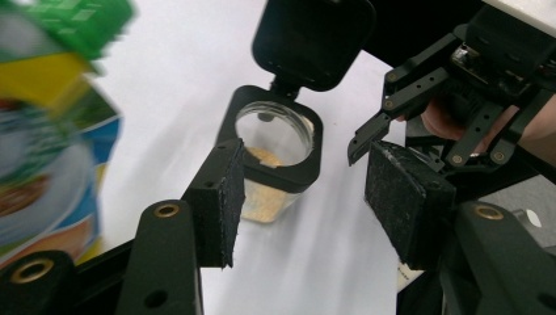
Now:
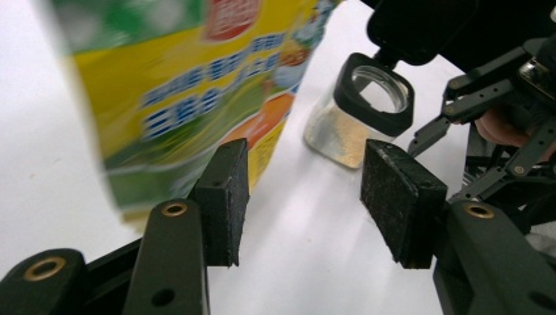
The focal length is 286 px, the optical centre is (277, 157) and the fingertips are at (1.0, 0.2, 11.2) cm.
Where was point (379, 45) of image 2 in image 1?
[273, 72]
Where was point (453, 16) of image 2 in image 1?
[351, 31]
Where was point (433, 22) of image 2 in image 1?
[330, 40]
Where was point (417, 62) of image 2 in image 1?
[323, 87]
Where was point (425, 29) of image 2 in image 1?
[323, 48]
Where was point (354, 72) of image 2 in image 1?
[243, 112]
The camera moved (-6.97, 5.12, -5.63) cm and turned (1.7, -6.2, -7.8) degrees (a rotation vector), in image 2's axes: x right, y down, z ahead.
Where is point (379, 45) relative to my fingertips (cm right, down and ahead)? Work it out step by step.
Match in image 1: (273, 72)
Lens distortion: small
Corrected for the turn = (273, 72) rotated by (-1.7, 6.2, 7.8) degrees = (315, 83)
Shift in x = 315 - 379 = -64 px
Pixels from centre = 315 - 277 = 38 px
Depth = (focal length · move right - pixels from centre · move ahead) / shift = (286 · (-6.97) - 38 · (-5.63)) / (-64) = (-1993.42 - (-213.94)) / (-64) = -1779.48 / (-64) = 27.8 cm
Right of the camera = (x - centre x) · depth / focal length = (379 - 277) · 27.8 / 286 = 9.9 cm
Down from the camera = (y - centre y) · depth / focal length = (45 - 157) · 27.8 / 286 = -10.9 cm
From the fingertips = (right, down, depth) - fingertips = (9.9, -10.9, 27.8) - (1.0, 0.2, 11.2) = (8.9, -11.1, 16.6) cm
Between the fingers? no
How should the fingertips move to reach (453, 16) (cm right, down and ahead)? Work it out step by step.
Match in image 1: (351, 31)
Lens distortion: small
Corrected for the turn = (351, 31) rotated by (-1.7, 6.2, 7.8) degrees = (400, 50)
Shift in x = 400 - 453 = -53 px
Pixels from centre = 400 - 277 = 123 px
Depth = (focal length · move right - pixels from centre · move ahead) / shift = (286 · (-6.97) - 123 · (-5.63)) / (-53) = (-1993.42 - (-692.49)) / (-53) = -1300.93 / (-53) = 24.5 cm
Right of the camera ≈ 15.2 cm
Down from the camera ≈ -12.3 cm
From the fingertips = (right, down, depth) - fingertips = (15.2, -12.3, 24.5) - (1.0, 0.2, 11.2) = (14.2, -12.5, 13.3) cm
Between the fingers? no
